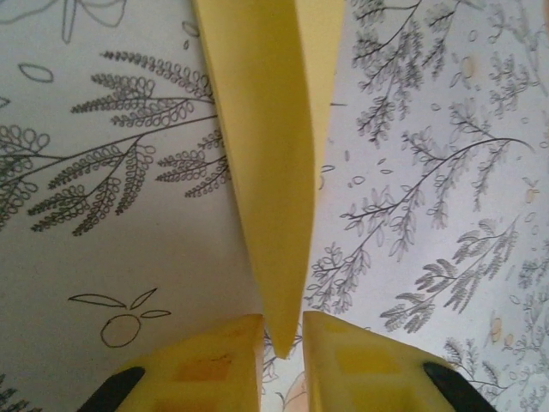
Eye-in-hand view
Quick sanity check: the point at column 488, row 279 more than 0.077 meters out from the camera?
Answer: yes
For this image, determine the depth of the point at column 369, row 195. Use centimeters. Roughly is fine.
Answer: The distance between the lens and the point at column 369, row 195 is 12 centimeters.
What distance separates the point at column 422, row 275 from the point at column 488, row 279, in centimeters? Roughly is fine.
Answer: The point at column 422, row 275 and the point at column 488, row 279 sit about 6 centimeters from each other.
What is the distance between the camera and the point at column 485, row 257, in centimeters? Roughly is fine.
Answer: The distance between the lens and the point at column 485, row 257 is 16 centimeters.
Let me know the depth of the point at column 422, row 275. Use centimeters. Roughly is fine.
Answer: The distance from the camera to the point at column 422, row 275 is 14 centimeters.
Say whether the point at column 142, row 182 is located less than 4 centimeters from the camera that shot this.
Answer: no
